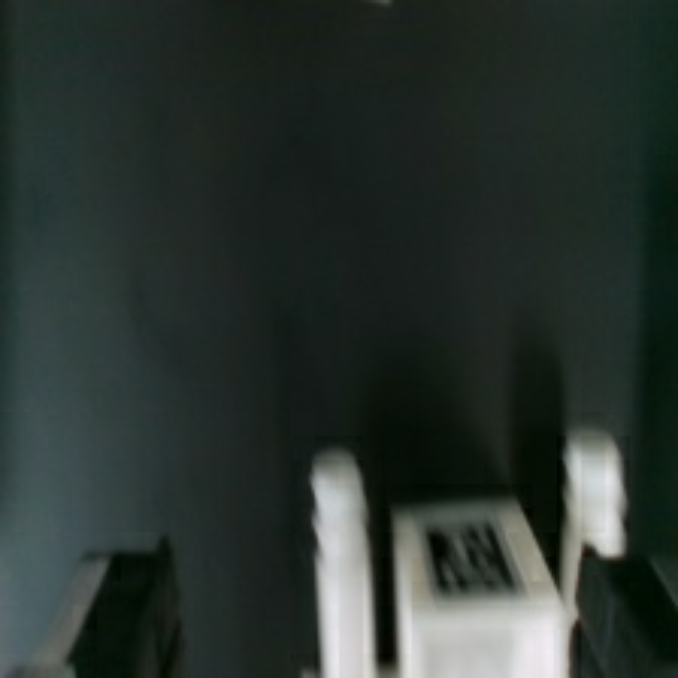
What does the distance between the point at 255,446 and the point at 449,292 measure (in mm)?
64

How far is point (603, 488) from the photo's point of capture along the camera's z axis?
0.427 ft

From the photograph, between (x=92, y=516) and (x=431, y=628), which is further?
(x=92, y=516)

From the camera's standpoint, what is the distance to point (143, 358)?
144mm

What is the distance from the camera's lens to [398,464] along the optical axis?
0.15 m

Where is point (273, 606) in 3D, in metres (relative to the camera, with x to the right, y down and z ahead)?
(-0.023, 0.050, 0.155)

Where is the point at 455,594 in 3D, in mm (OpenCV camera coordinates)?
(29, 38, 125)

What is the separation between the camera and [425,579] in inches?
5.10

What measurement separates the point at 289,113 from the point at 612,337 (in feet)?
0.33

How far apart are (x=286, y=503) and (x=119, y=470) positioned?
2.04 inches

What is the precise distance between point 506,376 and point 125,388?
11.5cm

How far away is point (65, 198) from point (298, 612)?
0.325ft

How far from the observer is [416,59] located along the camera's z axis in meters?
0.13

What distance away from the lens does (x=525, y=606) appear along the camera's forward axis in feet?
0.40

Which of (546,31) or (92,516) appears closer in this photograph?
(546,31)

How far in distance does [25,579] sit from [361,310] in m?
0.12

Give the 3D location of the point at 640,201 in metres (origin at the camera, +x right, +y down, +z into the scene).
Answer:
(0.084, -0.021, 0.137)

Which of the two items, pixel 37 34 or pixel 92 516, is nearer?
pixel 37 34

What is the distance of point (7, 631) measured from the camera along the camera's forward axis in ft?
0.52

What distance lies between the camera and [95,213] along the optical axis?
13.8cm

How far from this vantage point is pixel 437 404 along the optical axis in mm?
146
